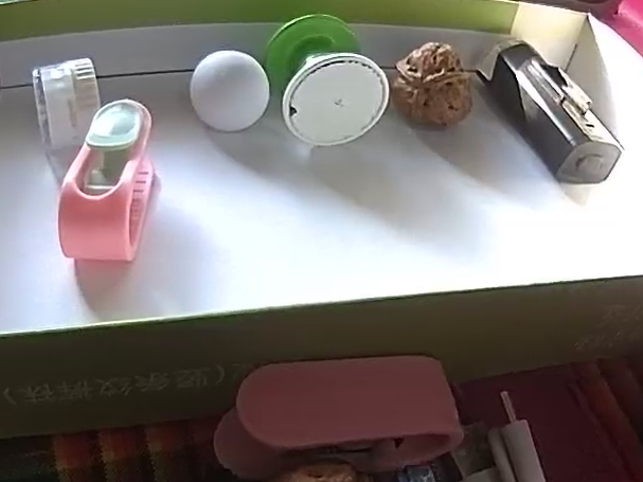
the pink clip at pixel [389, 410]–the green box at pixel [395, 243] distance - 71 millimeters
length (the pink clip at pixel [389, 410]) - 47 millimeters
